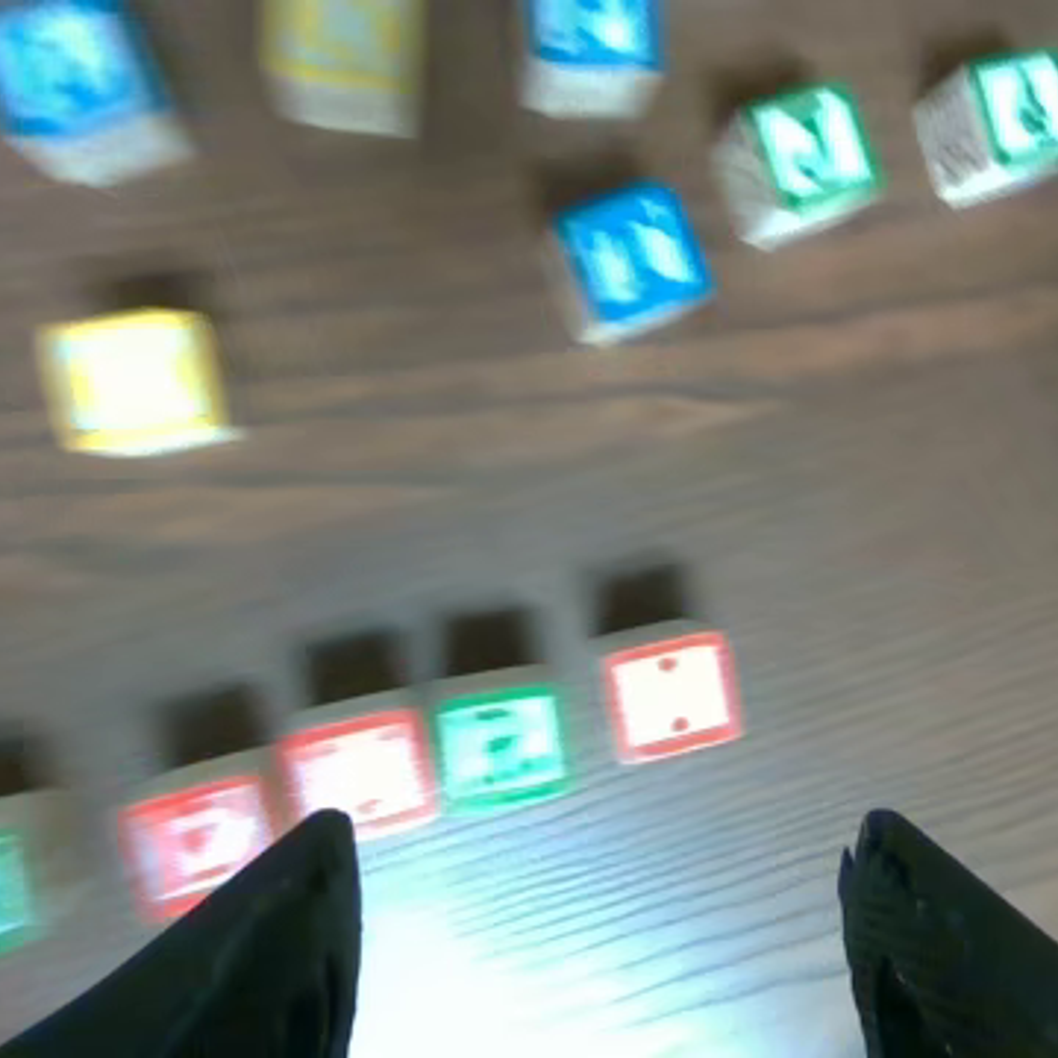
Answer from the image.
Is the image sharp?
No, the image is blurry, and glare washes out some areas.
Say the depth of the loose cubes at pixel column 627, row 251. Measure in inches. Roughly is fine.
about 10 inches
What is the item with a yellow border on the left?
It is a small block with a yellow-edged, bright white top face.
Confirm or deny: the loose cubes at pixel column 627, row 251 is wider than 0.9 inches. True or false?
true
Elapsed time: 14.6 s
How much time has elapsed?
14.6 seconds have elapsed.
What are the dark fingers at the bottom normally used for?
Gripping and picking up objects.
